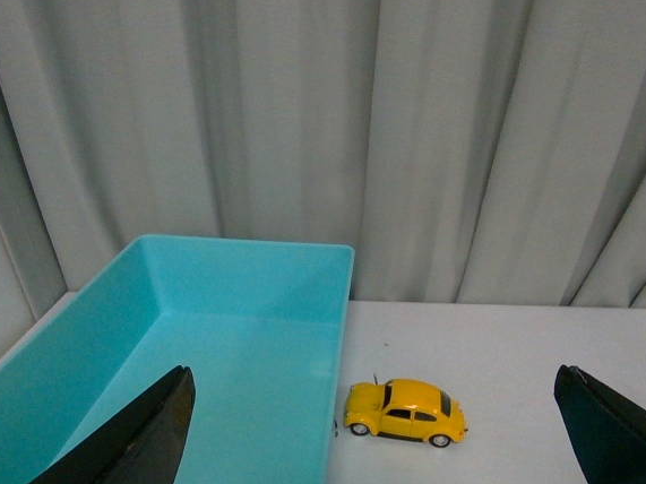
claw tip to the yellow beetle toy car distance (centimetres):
29.5
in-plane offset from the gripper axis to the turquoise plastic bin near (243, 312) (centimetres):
10.8 left / 23.7 down
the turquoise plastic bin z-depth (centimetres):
53.5
